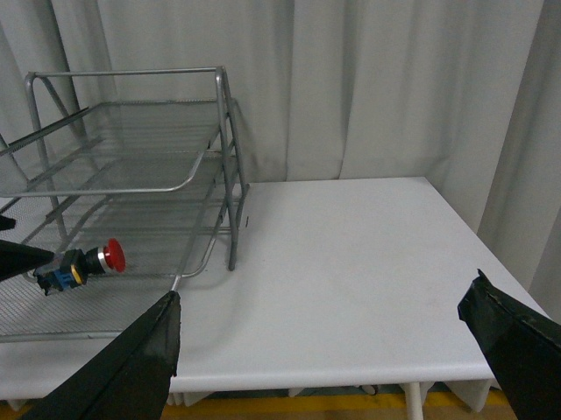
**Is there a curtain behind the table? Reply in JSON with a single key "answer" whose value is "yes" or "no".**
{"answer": "yes"}

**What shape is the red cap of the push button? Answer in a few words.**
Round, like a mushroom cap

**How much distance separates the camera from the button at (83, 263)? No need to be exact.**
350 millimeters

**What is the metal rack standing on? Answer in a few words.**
A white table

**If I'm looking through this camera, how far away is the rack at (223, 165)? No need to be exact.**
502 millimeters

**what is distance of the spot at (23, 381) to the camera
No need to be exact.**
369 millimeters

